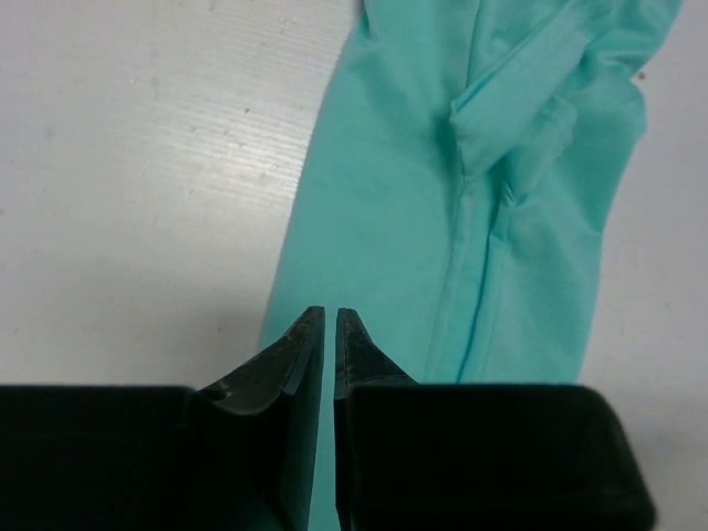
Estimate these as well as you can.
(1) hmm, the cloth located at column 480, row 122... left of my hand or right? Answer in a sentence.
Solution: To bring the tool in line with the cloth, nudge it right.
(2) In the approach direction, what's the distance between the fingertips and the cloth? Answer in a sentence.
Solution: The approach depth from the fingertips to the cloth is about 16.3 cm.
